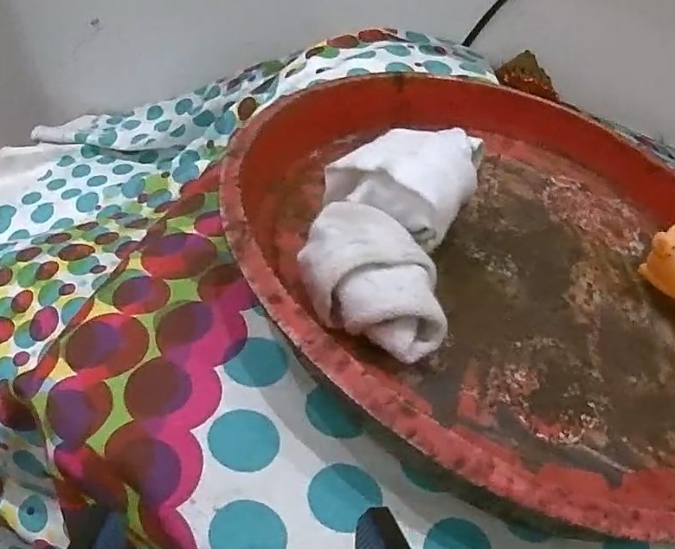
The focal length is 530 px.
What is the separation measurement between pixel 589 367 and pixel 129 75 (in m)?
0.627

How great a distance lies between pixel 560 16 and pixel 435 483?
0.466m

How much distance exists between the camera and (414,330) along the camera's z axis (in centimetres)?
19.1

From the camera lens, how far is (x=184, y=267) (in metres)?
0.231

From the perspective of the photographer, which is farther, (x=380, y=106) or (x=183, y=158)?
(x=183, y=158)

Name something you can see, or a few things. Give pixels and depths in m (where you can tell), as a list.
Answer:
- round red tray (498, 461)
- rolled white cloth (386, 244): 0.206 m

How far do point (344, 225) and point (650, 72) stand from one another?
43.5 cm

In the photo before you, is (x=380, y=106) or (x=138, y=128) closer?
(x=380, y=106)

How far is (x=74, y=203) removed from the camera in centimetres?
45.7

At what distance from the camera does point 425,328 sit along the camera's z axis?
19.5 centimetres

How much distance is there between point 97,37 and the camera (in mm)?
595

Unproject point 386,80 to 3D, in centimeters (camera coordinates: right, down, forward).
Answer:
(3.6, -12.9, 33.9)

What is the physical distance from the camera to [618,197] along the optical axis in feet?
1.144

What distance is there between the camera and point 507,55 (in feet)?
1.605

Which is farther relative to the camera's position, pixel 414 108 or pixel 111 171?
pixel 111 171

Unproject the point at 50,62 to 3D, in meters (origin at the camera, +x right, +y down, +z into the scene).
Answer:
(-0.382, -0.320, 0.634)

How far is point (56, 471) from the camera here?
170mm

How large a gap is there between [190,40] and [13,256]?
1.136 feet
